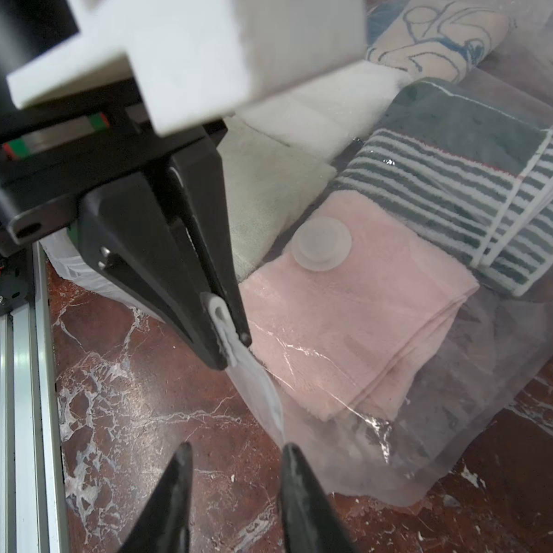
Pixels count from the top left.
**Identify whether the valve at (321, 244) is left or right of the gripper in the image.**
Right.

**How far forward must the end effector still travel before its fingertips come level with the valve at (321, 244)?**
0.213 metres.

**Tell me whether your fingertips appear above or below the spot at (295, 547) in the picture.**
Above.

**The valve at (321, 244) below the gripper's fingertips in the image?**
No.

